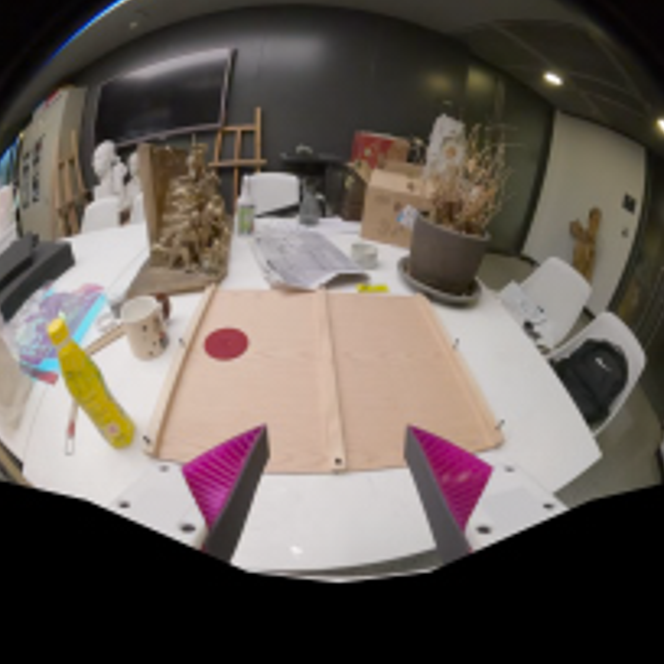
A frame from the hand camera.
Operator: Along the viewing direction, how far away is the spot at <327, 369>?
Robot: 49.4 centimetres
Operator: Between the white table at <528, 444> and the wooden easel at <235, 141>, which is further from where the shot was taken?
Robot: the wooden easel
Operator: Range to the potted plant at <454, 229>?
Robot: 68.1 centimetres
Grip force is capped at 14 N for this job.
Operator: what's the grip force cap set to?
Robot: 14 N
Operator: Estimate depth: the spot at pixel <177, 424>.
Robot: 38.0 centimetres
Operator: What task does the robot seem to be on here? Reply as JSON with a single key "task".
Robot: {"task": "tabletop manipulation around a wooden board with a red disc on it"}
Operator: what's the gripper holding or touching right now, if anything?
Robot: The gripper is empty and doesn't appear to be touching anything.
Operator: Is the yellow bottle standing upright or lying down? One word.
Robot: Upright
